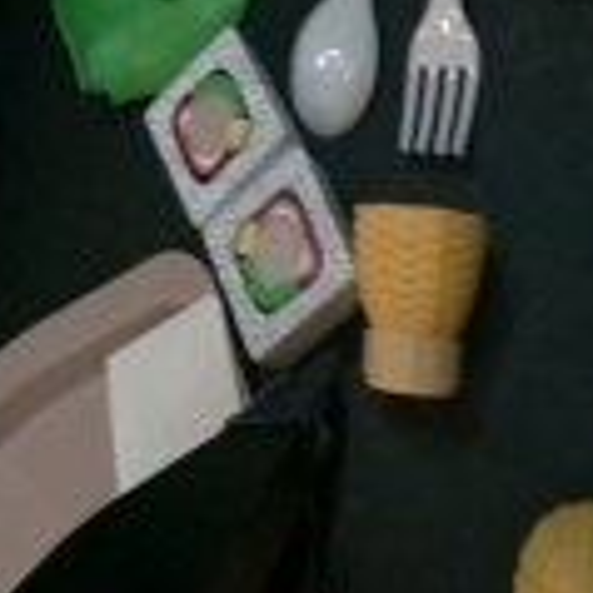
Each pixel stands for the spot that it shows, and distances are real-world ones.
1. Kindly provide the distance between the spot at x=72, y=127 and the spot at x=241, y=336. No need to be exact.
Around 10cm
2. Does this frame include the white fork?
Yes
